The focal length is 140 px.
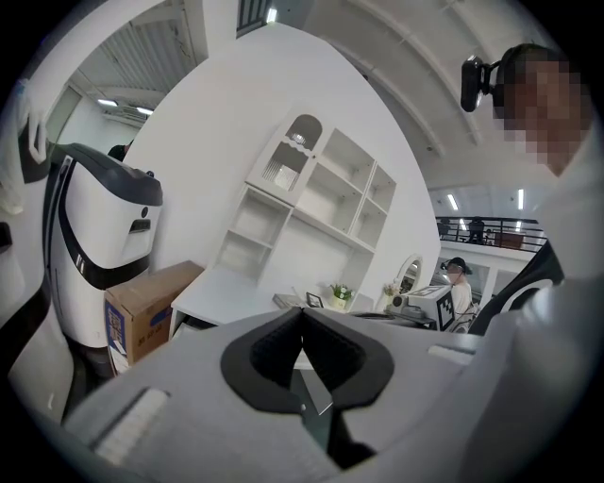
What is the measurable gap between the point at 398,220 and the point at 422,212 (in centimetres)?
63.4

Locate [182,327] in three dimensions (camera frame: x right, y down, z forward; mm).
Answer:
(-439, 324, 379)

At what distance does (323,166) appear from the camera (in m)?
0.846

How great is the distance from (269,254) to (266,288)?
23.9 cm

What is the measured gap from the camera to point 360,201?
0.948 meters

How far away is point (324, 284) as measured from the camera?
1200 mm

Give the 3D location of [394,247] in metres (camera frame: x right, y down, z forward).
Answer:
(1.072, 0.091, 1.479)

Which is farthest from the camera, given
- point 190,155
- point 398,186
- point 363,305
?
point 398,186

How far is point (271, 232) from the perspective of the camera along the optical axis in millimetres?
1016

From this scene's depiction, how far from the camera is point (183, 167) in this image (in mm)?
765

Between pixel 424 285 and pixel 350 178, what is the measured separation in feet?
7.038

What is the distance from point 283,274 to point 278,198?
0.582 meters

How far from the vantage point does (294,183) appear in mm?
780

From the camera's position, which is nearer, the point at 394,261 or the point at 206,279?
the point at 206,279

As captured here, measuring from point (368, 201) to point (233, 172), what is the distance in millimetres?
1004

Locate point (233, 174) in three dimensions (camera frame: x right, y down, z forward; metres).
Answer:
(-0.477, -0.457, 0.880)

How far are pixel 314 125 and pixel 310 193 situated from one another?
1.620 feet

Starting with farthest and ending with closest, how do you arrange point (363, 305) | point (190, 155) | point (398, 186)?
point (398, 186)
point (363, 305)
point (190, 155)

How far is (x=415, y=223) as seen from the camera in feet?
5.247

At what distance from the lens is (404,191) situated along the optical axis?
1462mm

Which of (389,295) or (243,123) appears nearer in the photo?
(243,123)

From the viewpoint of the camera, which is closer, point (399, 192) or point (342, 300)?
point (342, 300)

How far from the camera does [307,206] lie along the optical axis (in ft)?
3.551
